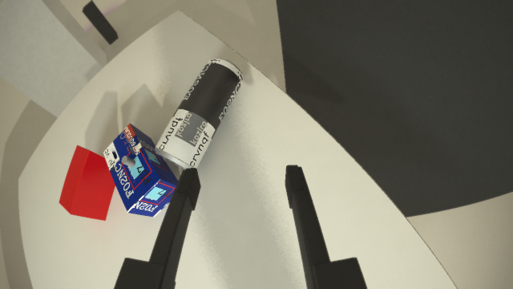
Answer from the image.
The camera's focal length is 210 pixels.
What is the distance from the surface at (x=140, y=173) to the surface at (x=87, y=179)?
Approx. 95mm.
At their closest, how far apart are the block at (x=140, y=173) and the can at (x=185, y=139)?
Approx. 6mm.
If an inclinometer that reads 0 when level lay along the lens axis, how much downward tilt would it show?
Approx. 66 degrees.
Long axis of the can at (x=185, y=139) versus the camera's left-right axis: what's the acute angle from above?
Approx. 66 degrees.
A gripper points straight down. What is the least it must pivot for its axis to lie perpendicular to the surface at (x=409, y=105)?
Approx. 90 degrees.
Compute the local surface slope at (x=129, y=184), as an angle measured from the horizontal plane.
Approx. 0 degrees.
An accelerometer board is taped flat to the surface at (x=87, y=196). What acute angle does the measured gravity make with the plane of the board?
Approx. 0 degrees.
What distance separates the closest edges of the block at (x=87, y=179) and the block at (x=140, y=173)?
Approx. 9mm.
